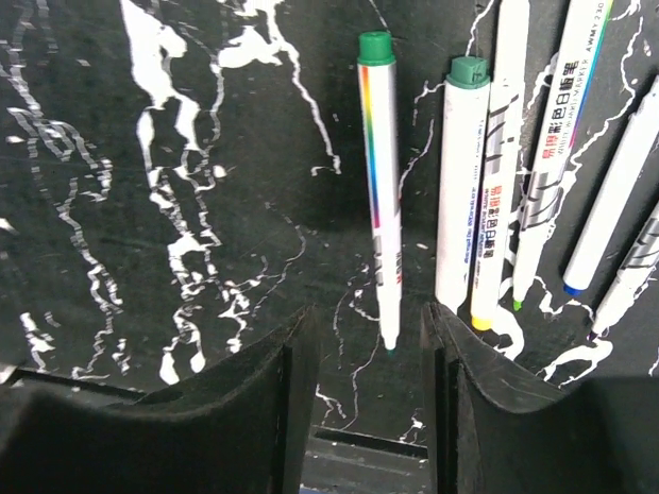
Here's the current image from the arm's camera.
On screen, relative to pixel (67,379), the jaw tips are higher.
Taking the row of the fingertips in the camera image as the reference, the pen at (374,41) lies above it.
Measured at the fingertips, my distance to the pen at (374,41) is 3.2 in.
